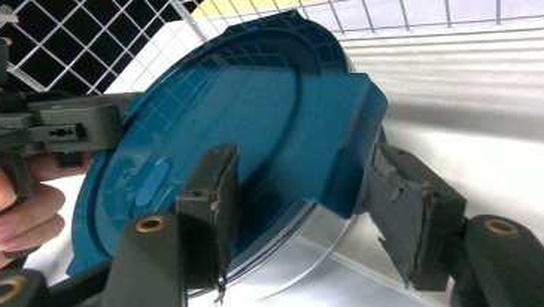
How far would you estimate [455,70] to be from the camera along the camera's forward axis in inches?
6.92

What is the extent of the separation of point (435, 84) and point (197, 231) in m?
0.16

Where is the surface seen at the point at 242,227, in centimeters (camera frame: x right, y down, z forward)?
(-1.0, 2.4, 10.6)

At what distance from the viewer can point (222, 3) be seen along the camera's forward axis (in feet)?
1.50

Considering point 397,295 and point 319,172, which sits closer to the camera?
point 319,172

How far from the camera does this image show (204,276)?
76 millimetres

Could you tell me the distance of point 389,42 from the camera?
0.22m

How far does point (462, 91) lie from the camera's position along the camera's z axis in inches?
6.52

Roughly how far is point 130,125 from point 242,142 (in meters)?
0.09

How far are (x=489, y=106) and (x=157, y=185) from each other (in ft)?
0.53

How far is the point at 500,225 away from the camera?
0.208ft

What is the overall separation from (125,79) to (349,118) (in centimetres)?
44.7

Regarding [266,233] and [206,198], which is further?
[266,233]

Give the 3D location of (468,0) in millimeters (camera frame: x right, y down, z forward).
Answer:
(125, -97, 204)

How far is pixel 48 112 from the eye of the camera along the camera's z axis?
176 mm

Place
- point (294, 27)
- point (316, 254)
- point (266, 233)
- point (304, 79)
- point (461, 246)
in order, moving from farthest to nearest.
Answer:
point (316, 254) → point (294, 27) → point (304, 79) → point (266, 233) → point (461, 246)

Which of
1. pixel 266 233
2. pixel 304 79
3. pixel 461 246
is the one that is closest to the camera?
pixel 461 246

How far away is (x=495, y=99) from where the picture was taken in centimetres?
15.4

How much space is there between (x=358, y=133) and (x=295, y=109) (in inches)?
1.10

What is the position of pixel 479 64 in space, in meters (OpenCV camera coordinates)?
(0.110, -0.047, 0.170)

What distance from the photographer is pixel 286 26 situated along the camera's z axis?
0.15m

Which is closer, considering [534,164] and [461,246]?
[461,246]

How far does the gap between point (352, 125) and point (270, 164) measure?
1.22 inches
